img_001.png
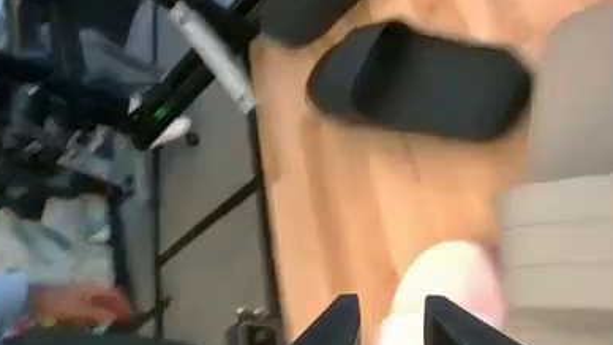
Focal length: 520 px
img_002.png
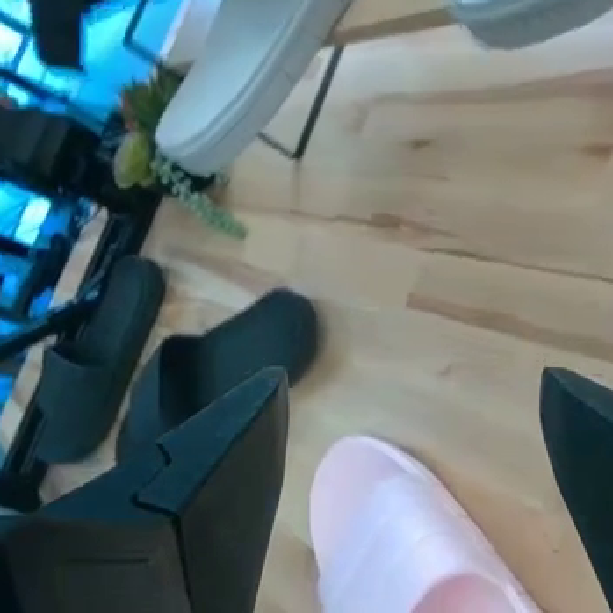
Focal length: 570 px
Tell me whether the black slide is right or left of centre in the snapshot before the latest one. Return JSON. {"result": "right"}
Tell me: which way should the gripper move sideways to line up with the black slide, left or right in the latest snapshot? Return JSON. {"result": "left"}
